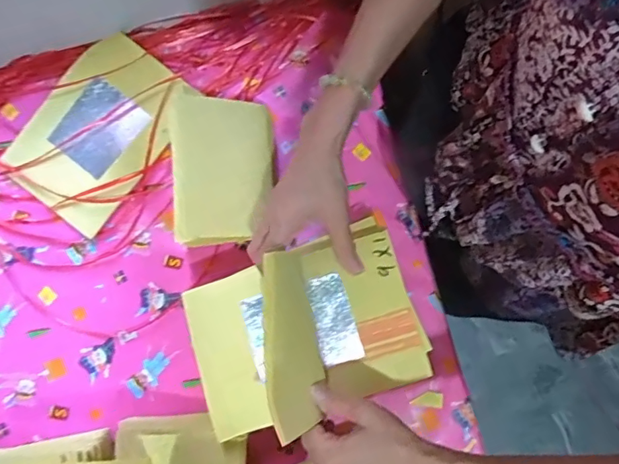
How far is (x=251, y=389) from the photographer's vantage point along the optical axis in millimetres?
536

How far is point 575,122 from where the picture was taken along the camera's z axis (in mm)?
275

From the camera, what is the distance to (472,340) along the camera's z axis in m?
1.322

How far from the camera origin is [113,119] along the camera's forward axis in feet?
2.172

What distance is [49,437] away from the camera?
0.614 m

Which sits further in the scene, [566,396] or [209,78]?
[566,396]

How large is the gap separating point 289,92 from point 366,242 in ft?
0.787

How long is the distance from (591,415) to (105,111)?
138.0cm

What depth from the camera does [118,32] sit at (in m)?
0.673

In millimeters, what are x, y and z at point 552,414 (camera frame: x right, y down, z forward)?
(657, 494, 1317)

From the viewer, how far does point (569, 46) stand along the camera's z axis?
0.254 metres

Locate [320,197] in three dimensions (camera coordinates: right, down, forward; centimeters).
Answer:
(1.0, -3.1, 44.7)

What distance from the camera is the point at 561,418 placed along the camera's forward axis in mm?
1319

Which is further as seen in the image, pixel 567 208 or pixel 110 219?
pixel 110 219

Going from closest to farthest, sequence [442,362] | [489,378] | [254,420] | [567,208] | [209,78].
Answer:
[567,208] < [254,420] < [442,362] < [209,78] < [489,378]

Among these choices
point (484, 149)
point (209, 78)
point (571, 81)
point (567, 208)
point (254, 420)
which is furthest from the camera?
point (209, 78)

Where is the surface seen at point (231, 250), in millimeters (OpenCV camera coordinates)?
(-99, 24, 635)

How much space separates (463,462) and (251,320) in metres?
0.248

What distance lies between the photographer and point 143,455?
0.526 m

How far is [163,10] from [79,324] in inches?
16.21

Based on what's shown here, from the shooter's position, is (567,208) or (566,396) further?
(566,396)

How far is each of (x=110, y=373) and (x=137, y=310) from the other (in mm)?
82

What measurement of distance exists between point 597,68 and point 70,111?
62.0 cm
